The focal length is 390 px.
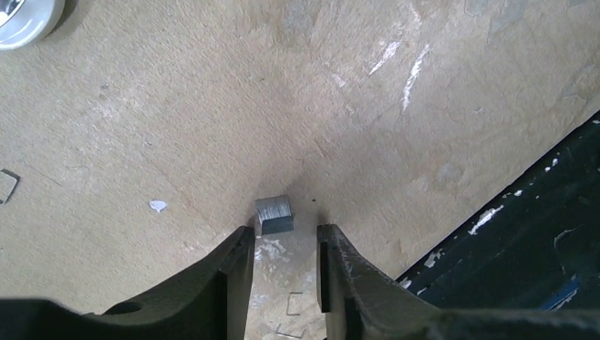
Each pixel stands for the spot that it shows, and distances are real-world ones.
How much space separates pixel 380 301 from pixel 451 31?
0.093 m

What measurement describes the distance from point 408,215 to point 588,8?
0.094 meters

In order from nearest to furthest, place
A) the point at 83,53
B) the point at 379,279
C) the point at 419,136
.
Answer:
the point at 379,279 < the point at 83,53 < the point at 419,136

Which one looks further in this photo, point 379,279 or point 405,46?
point 405,46

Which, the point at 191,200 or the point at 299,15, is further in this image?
the point at 191,200

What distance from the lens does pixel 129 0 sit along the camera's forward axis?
0.377 feet

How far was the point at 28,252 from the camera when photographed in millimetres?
148

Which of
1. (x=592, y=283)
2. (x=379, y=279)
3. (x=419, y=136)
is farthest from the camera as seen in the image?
(x=592, y=283)

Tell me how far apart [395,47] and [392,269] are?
0.092 m

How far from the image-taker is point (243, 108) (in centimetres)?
13.2

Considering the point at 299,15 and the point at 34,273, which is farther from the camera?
the point at 34,273

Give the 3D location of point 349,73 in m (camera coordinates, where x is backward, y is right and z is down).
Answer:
(-0.129, 0.017, -0.032)

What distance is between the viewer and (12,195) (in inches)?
5.41

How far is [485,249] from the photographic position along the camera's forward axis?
0.531ft

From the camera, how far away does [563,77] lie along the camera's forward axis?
0.447 feet

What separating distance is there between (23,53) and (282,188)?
91 millimetres

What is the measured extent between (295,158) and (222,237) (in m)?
0.043

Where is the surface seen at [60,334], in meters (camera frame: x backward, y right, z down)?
(-0.034, -0.020, 0.014)

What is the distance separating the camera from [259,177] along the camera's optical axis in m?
0.143

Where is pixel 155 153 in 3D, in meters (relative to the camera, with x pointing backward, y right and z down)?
(-0.136, -0.050, -0.006)

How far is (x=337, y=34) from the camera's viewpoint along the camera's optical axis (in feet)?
0.406

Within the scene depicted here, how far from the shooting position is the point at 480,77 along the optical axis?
0.439 feet
